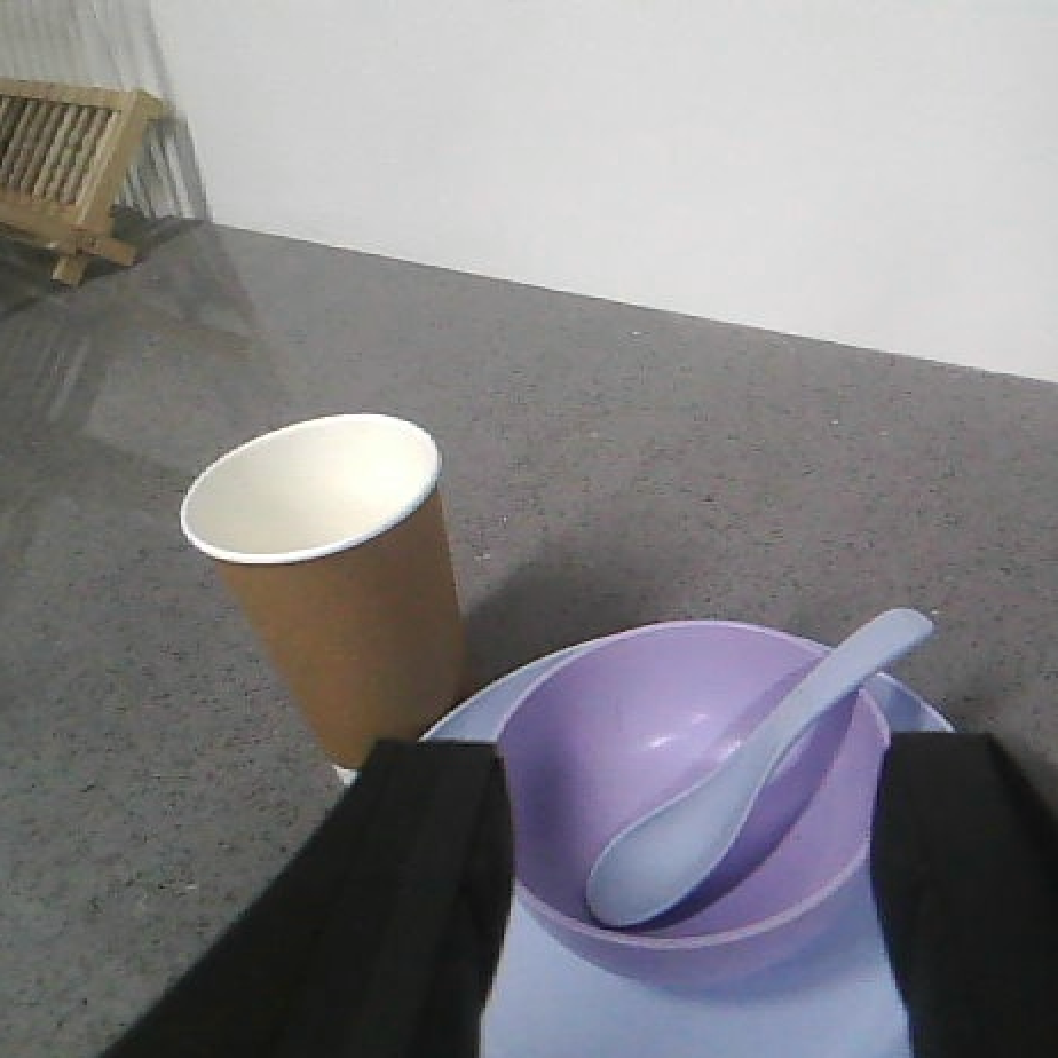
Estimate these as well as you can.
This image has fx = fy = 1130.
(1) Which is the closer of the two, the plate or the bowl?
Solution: The plate.
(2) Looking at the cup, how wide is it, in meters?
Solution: 0.076 meters.
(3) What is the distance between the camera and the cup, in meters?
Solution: 0.375 meters.
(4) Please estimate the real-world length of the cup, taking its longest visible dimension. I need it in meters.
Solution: 0.127 meters.
